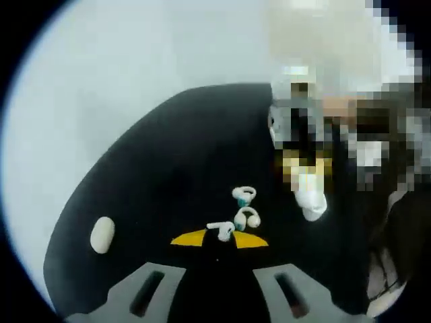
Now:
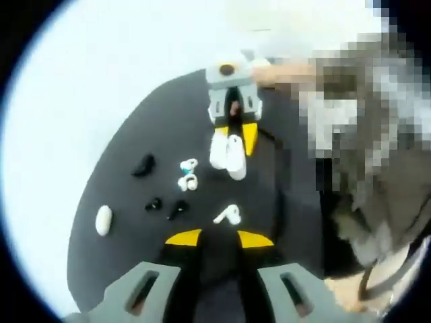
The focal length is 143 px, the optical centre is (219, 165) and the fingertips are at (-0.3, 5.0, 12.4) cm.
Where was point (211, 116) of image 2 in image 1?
[273, 138]
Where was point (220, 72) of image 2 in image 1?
[290, 89]
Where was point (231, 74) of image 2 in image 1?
[304, 94]
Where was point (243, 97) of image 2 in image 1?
[316, 123]
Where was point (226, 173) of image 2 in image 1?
[300, 212]
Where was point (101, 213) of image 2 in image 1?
[99, 226]
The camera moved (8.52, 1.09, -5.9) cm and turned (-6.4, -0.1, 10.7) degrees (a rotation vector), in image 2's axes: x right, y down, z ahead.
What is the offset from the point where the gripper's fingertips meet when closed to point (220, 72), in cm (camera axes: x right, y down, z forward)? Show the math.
Same point in image 1: (290, 89)
Lens distortion: too large to triangulate
Estimated depth ≈ 19.8 cm
Right of the camera ≈ 0.2 cm
Down from the camera ≈ -15.3 cm
Offset = (right, down, depth) - fingertips = (0.2, -15.3, 19.8) - (-0.3, 5.0, 12.4) = (0.5, -20.3, 7.4) cm
Between the fingers? no
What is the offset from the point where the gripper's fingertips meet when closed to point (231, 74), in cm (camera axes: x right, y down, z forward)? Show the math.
Same point in image 1: (304, 94)
Lens distortion: too large to triangulate
Estimated depth ≈ 19.6 cm
Right of the camera ≈ 1.9 cm
Down from the camera ≈ -14.8 cm
Offset = (right, down, depth) - fingertips = (1.9, -14.8, 19.6) - (-0.3, 5.0, 12.4) = (2.2, -19.8, 7.2) cm
Between the fingers? no
